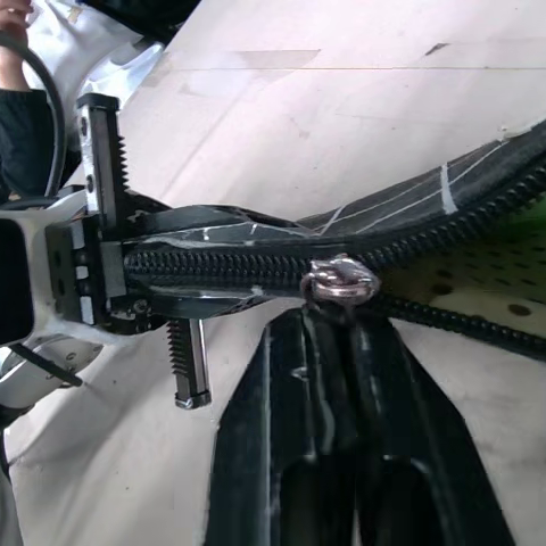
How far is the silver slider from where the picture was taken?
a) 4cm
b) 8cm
b
